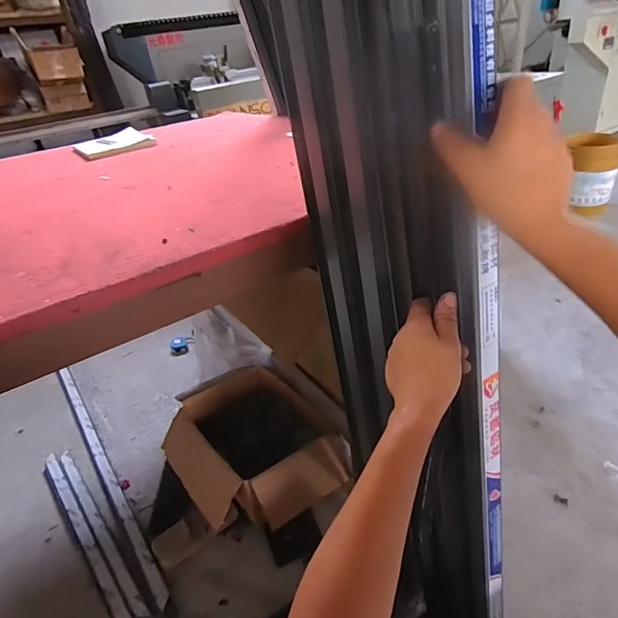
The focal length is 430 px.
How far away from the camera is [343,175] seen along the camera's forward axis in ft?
1.67

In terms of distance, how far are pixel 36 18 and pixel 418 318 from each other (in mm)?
2715

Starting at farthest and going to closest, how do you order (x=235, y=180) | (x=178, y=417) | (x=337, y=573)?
(x=178, y=417)
(x=235, y=180)
(x=337, y=573)

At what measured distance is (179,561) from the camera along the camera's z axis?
97.0cm

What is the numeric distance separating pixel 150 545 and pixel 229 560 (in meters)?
0.21

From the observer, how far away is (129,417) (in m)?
1.46

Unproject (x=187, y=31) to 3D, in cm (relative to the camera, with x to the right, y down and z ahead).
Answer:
(-64.8, -149.1, 231.3)

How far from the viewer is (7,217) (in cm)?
80.4

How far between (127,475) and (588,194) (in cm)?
258.9

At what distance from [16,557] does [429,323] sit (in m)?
1.27

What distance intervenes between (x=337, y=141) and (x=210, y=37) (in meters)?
2.28

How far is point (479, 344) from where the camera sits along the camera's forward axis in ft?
1.43

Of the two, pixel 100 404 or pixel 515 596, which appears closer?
pixel 515 596

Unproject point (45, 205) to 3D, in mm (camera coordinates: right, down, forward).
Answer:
(-500, -197, 830)

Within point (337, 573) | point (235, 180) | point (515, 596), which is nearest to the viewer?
point (337, 573)

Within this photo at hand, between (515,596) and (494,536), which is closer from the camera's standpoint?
(494,536)

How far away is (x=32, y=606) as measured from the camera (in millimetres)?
938

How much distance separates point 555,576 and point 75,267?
108.6cm

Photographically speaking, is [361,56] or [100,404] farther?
[100,404]

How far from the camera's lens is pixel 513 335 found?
1.48 m

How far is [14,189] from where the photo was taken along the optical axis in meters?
0.98

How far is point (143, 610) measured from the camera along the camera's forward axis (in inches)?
36.77

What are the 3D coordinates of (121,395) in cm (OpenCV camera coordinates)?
(-67.4, 31.1, 156.7)
